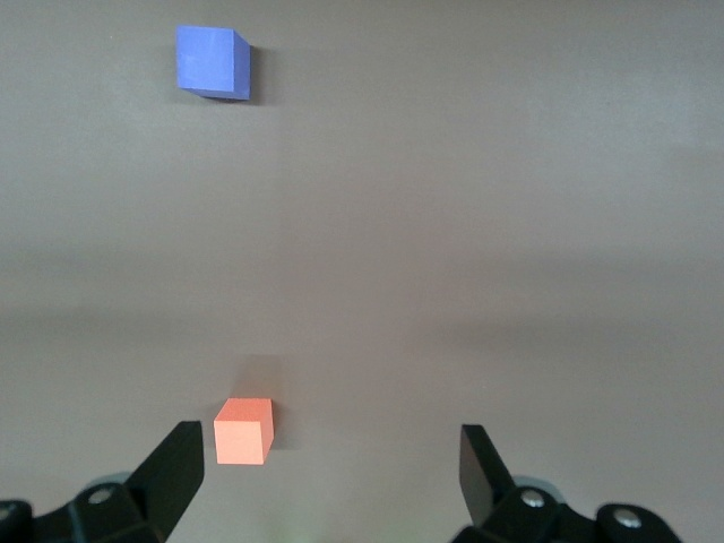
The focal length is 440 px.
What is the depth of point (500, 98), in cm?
50.9
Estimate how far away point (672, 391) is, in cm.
59.6
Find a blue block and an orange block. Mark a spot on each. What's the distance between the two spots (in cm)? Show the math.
Blue block: pixel (212, 55), depth ≈ 44.9 cm
Orange block: pixel (242, 423), depth ≈ 55.3 cm
Difference in the image plane ≈ 41.5 cm
Depth difference = 55.3 - 44.9 = 10.4 cm
Total distance = √(difference in the image plane² + depth difference²) = √(41.5² + 10.4²) = 42.8 cm
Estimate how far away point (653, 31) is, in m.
0.490
